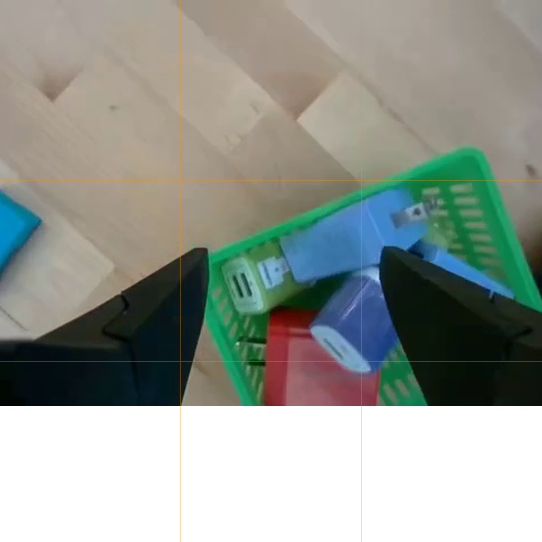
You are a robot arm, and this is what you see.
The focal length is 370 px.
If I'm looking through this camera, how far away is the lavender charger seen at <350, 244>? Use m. 0.162
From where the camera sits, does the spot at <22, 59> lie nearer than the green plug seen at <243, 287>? no
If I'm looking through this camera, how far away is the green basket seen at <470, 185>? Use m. 0.186
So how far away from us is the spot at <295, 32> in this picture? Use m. 0.227
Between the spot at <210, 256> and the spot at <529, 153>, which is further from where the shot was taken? spot at <529, 153>
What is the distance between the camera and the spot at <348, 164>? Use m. 0.231
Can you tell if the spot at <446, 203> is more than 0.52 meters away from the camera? no
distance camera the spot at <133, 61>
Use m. 0.222
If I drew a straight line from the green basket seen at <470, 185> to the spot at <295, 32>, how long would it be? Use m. 0.136
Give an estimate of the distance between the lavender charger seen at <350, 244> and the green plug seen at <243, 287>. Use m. 0.057
